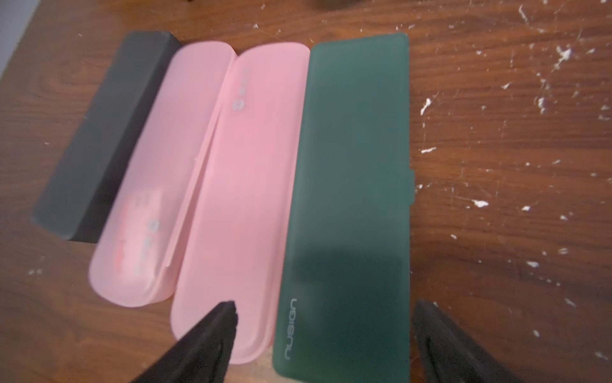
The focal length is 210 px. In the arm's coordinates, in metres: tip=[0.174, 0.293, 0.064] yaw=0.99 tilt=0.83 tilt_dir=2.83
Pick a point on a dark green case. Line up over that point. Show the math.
Dark green case: pixel (354, 149)
Spot straight below the gripper: (328, 306)
Error right in the picture ≈ 0.019 m
Error up in the picture ≈ 0.087 m
Picture right, in the arm's axes = (cos(yaw), sin(yaw)) = (cos(0.99), sin(0.99)) = (0.549, 0.836)
Picture up, in the arm's axes = (-sin(yaw), cos(yaw)) = (-0.836, 0.549)
Move = error right × picture right + error up × picture up = 0.019 × (0.549, 0.836) + 0.087 × (-0.836, 0.549) = (-0.062, 0.064) m
Target = tip + move = (0.174, 0.293) + (-0.062, 0.064) = (0.112, 0.357) m
Distance to move = √((-0.062)² + 0.064²) = 0.089 m
Already lined up (within 0.02 m)? 0.089 ≥ 0.02, so no
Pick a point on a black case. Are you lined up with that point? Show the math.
Black case: pixel (100, 143)
Spot straight below the gripper: (328, 306)
Error right in the picture ≈ -0.217 m
Error up in the picture ≈ 0.123 m
Picture right, in the arm's axes = (cos(yaw), sin(yaw)) = (cos(0.99), sin(0.99)) = (0.549, 0.836)
Picture up, in the arm's axes = (-sin(yaw), cos(yaw)) = (-0.836, 0.549)
Move = error right × picture right + error up × picture up = -0.217 × (0.549, 0.836) + 0.123 × (-0.836, 0.549) = (-0.222, -0.114) m
Target = tip + move = (0.174, 0.293) + (-0.222, -0.114) = (-0.048, 0.179) m
Distance to move = √((-0.222)² + (-0.114)²) = 0.250 m
Lined up (within 0.02 m)? 0.250 ≥ 0.02, so no
